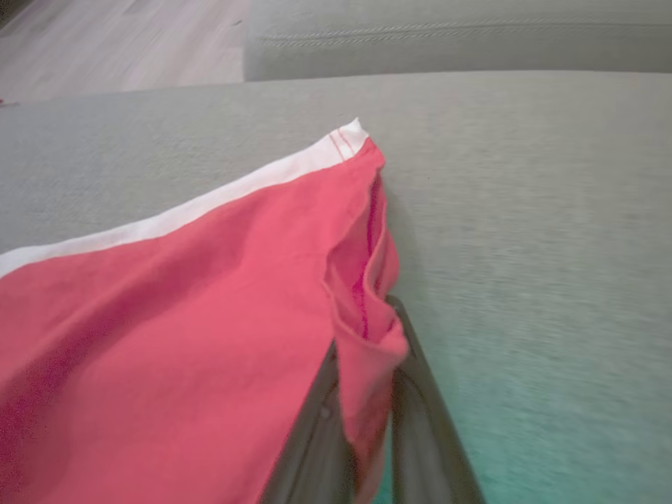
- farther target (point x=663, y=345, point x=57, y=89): Point x=57, y=89
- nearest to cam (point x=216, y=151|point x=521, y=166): Point x=521, y=166
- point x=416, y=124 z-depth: 0.198 metres
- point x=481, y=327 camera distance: 0.124 metres
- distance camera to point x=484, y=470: 0.101 metres
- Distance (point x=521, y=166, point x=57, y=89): 1.557 metres
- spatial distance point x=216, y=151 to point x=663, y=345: 0.240 metres
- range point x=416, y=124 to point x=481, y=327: 0.125 metres
